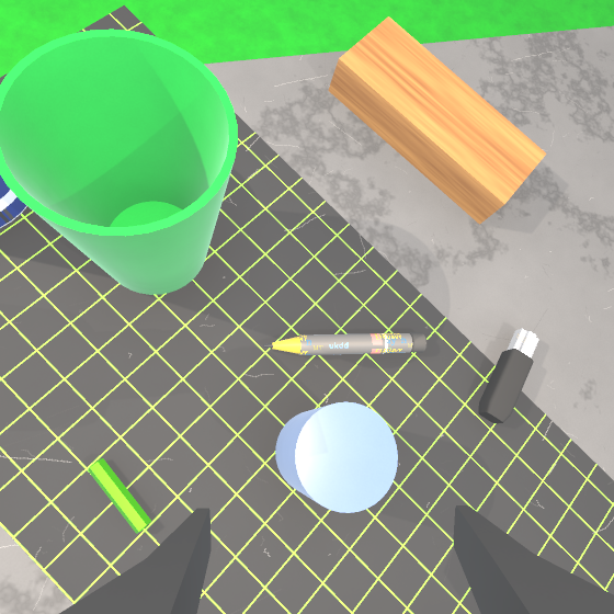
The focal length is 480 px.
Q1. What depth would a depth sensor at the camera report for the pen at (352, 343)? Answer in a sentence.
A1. Measured from the camera, the pen at (352, 343) is 10 in away.

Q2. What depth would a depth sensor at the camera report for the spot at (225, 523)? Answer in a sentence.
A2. Measured from the camera, the spot at (225, 523) is 9 in away.

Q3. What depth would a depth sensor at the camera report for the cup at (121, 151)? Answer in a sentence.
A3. Measured from the camera, the cup at (121, 151) is 9 in away.

